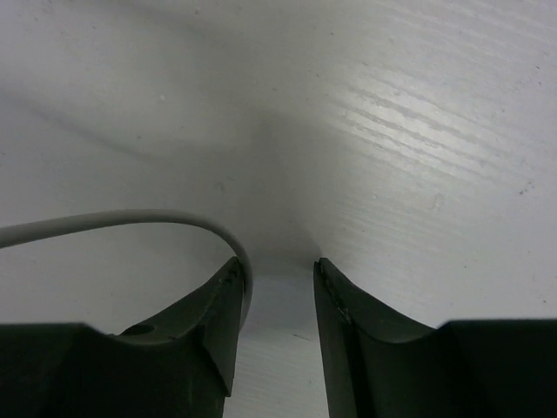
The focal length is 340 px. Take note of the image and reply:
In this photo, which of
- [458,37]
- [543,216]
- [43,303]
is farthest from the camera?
[43,303]

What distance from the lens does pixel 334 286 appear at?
0.346ft

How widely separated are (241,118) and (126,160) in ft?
0.166

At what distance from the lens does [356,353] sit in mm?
64

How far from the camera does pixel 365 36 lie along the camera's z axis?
0.390ft

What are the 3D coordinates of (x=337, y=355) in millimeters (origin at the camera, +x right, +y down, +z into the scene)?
(14, 36, 85)

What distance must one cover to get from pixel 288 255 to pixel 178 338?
0.088 meters

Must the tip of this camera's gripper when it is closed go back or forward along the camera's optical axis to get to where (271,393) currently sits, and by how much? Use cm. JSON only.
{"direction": "forward", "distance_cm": 2.8}

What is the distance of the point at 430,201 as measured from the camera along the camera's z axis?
138 millimetres

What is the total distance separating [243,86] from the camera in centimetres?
12.7

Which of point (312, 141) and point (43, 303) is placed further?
point (43, 303)

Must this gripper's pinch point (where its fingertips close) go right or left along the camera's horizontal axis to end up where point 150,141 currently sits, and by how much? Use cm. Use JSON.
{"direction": "left", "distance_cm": 5.1}

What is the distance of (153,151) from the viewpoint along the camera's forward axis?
0.136 meters

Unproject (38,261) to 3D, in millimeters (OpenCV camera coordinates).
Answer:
(-113, 23, 156)

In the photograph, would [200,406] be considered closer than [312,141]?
Yes

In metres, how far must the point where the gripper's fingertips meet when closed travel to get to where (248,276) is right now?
0.015

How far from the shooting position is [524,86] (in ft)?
0.400

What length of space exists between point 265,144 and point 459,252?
9.3cm

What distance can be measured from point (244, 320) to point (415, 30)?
0.138 m

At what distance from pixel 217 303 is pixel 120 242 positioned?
0.263 feet

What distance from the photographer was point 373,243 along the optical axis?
14.5 cm

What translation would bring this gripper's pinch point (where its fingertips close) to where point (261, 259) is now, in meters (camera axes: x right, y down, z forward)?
(-0.007, -0.002, 0.002)

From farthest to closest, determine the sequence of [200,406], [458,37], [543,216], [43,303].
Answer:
[43,303]
[543,216]
[458,37]
[200,406]

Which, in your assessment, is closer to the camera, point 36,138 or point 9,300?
point 36,138

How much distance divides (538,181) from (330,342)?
0.348 ft

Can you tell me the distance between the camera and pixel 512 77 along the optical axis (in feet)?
0.397

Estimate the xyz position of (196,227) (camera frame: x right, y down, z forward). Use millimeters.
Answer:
(-37, 7, 147)
